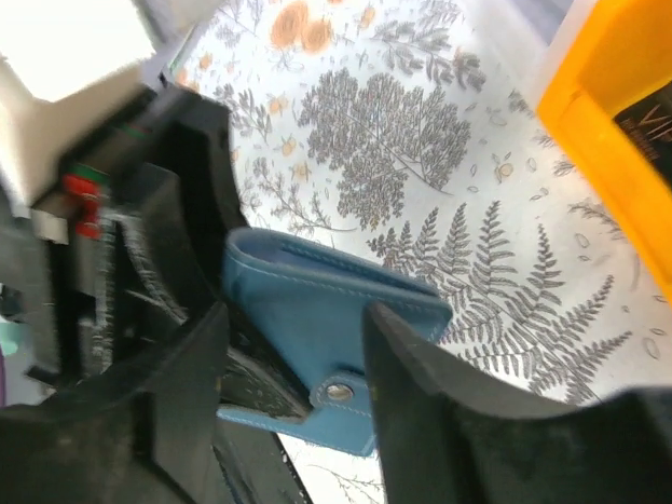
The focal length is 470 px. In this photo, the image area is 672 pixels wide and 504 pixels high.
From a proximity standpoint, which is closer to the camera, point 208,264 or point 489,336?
point 208,264

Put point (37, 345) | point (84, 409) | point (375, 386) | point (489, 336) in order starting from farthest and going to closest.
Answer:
point (489, 336) > point (37, 345) > point (375, 386) > point (84, 409)

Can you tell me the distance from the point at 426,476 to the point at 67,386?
0.136m

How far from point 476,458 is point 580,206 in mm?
237

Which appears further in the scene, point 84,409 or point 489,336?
point 489,336

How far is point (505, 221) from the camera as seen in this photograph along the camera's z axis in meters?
0.278

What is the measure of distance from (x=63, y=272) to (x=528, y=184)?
242 millimetres

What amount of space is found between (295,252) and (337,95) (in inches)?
9.77

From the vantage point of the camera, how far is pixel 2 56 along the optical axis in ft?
0.282

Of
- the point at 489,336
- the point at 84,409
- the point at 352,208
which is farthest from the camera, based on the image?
the point at 352,208

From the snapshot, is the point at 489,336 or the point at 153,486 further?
the point at 489,336

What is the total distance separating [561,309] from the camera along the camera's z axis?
0.254 m

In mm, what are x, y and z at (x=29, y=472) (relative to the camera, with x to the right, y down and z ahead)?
(-31, 22, 44)

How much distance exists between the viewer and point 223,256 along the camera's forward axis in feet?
0.517

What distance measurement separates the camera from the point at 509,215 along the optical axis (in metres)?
0.277

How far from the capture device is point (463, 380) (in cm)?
8.5

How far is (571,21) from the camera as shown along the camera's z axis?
210mm

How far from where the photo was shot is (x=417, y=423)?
0.263 ft

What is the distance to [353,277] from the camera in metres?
0.155

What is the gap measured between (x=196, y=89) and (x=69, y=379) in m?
0.400

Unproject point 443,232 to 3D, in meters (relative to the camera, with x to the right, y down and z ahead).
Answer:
(0.067, -0.012, 0.298)

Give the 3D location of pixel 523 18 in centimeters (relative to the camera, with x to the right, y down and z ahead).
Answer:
(9.5, -11.9, 24.7)

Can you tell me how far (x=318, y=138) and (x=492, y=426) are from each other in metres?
0.342
